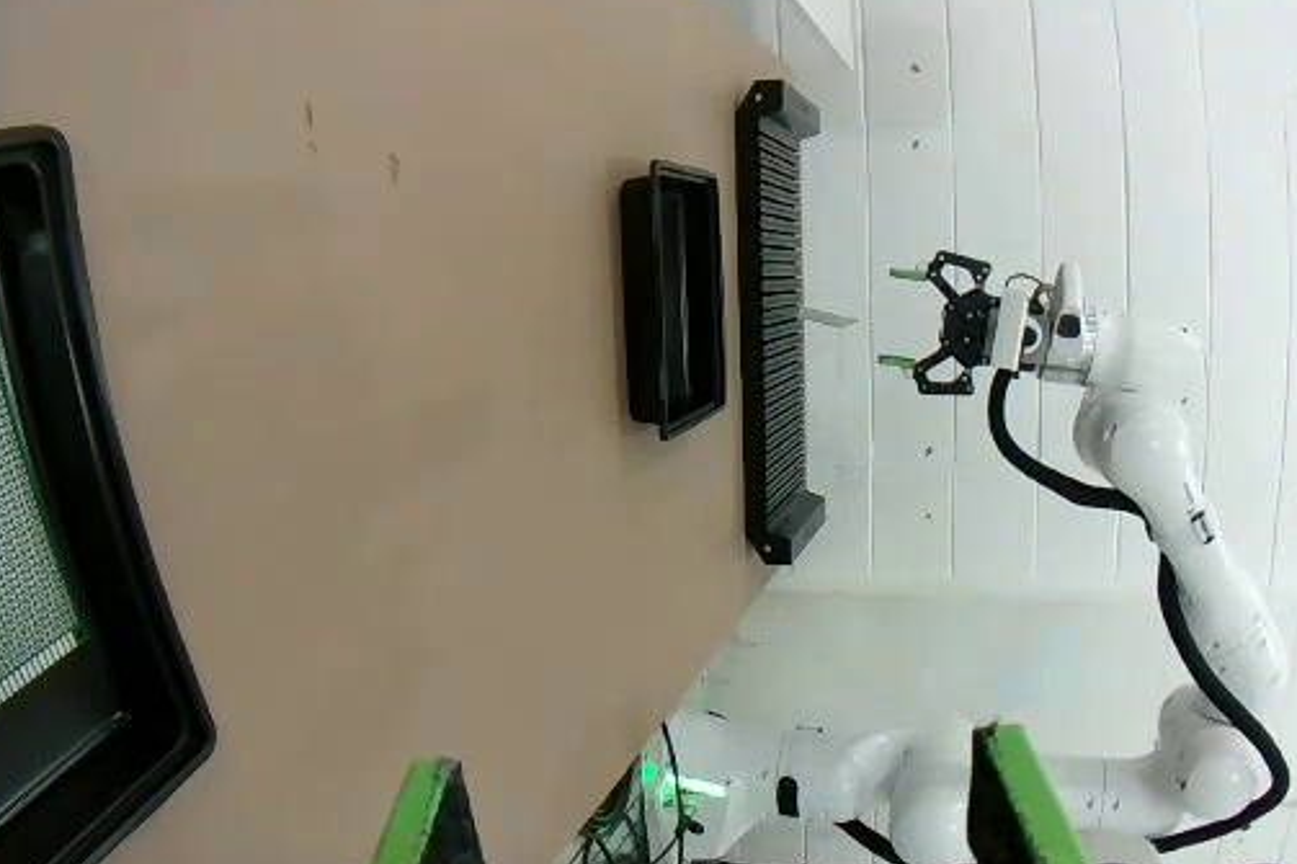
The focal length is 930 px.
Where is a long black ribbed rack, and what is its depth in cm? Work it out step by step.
Location: (777, 114)
Endpoints: (776, 81), (783, 563)
Size in pixels = sqrt((783 - 776)^2 + (563 - 81)^2) = 482 px
Physical size ≈ 47.1 cm
Depth = focal length * physical size / size in pixels = 930 * 47.1 / 482 = 90.9 cm
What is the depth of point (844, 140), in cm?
201.6
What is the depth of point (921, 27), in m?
1.904
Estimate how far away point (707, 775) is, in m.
1.069
